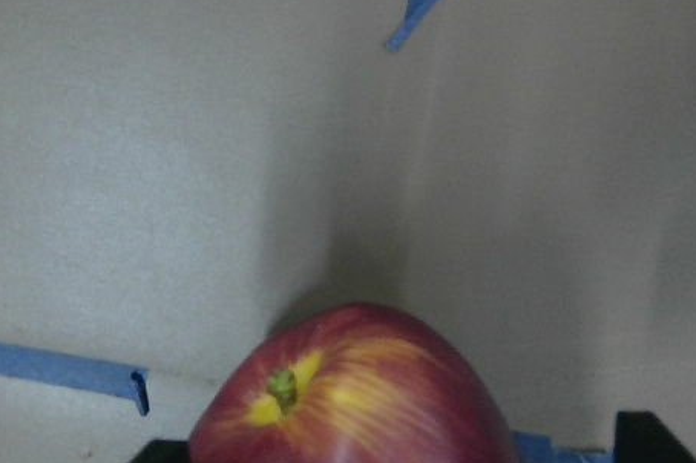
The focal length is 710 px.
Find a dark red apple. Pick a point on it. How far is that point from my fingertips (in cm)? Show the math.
Where the fingertips would meet: at (392, 431), depth: about 16.0 cm
Dark red apple: at (356, 431), depth: about 13.1 cm
Forward = object depth - fingertip depth = 13.1 - 16.0 = -2.9 cm
Right of the fingertips: about -0.9 cm
Down from the fingertips: about -1.1 cm
Straight-line distance = sqrt(forward^2 + right^2 + down^2) = sqrt((-2.9)^2 + (-0.9)^2 + (-1.1)^2) = 3.2 cm
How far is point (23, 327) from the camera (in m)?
0.192
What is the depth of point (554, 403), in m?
0.188
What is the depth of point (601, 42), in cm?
16.8
